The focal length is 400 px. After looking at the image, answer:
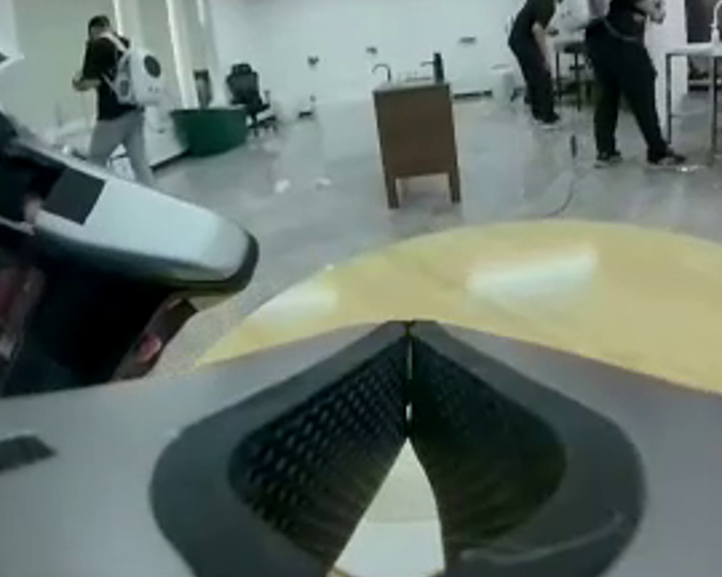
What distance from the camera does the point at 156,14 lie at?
4.08 m

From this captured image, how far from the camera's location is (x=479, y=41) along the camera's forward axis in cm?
426.3

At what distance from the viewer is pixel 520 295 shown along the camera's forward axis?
397mm

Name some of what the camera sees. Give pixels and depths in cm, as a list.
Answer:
- small cabinet (415, 142): 219.4 cm
- tabletop (707, 303): 30.1 cm

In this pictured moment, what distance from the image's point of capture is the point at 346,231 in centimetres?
236.2

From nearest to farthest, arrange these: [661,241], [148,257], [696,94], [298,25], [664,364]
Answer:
[148,257], [664,364], [661,241], [696,94], [298,25]

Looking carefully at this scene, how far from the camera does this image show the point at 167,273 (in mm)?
143

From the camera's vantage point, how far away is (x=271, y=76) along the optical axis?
484.8cm

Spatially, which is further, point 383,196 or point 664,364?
point 383,196

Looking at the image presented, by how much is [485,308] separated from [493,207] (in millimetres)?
2026

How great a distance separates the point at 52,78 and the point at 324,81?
319.9cm

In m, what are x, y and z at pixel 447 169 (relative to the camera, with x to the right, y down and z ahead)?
(0.505, -0.673, 2.253)

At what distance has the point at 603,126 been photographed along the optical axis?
2.34m

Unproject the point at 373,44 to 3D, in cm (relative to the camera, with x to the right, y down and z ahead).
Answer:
(9.8, -302.1, 443.2)

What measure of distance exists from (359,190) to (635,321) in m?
2.68

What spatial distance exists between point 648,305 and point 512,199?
6.959 ft

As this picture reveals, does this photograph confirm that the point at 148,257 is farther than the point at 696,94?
No

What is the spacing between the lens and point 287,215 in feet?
8.98
